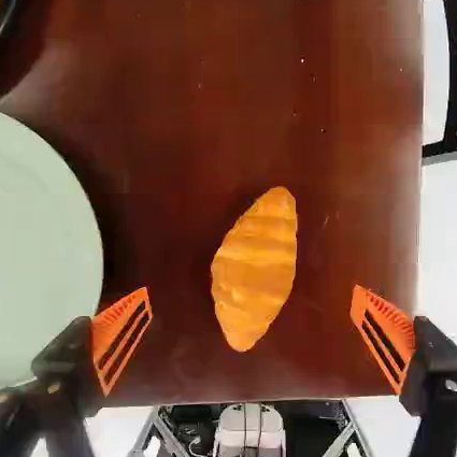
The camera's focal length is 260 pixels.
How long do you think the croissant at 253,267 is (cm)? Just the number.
11.4
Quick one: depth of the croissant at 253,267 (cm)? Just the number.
19.1
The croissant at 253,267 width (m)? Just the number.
0.066
